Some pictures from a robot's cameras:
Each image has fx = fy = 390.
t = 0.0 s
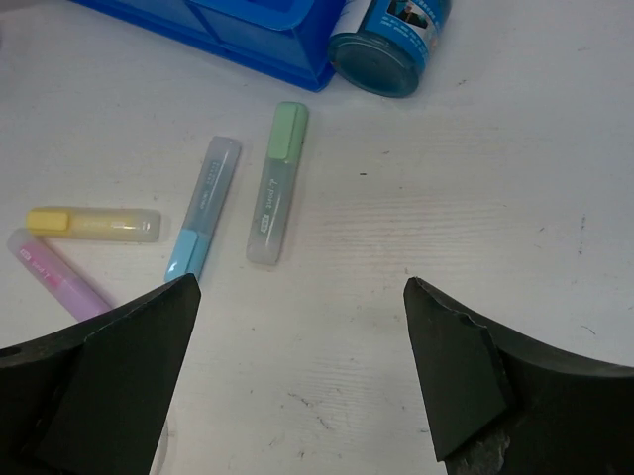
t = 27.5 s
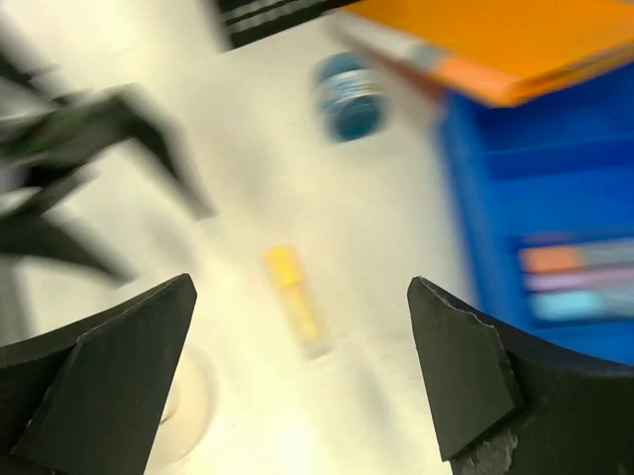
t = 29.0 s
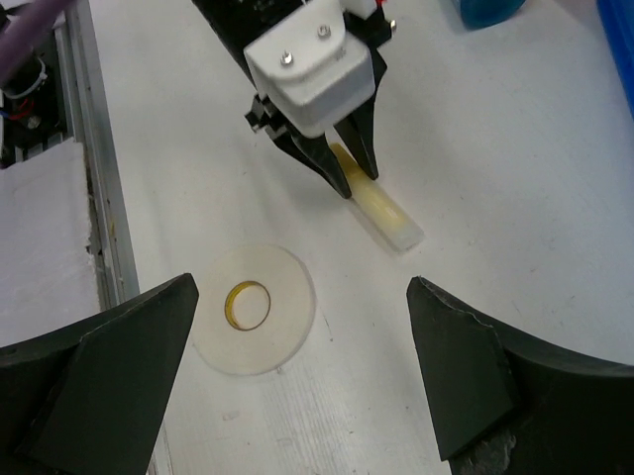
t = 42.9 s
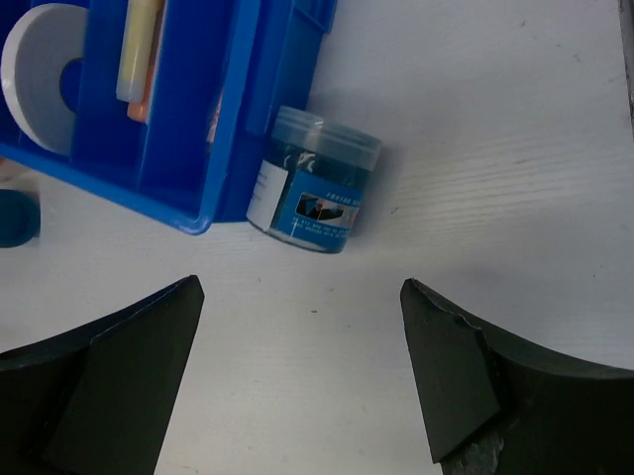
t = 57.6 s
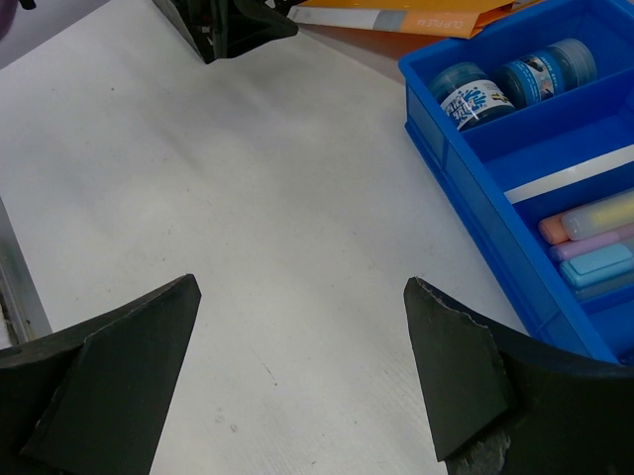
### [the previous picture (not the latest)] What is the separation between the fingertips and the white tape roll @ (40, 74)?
0.257 m

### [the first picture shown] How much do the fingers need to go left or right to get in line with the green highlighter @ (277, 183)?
0.022 m to the left

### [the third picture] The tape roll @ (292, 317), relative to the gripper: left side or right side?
left

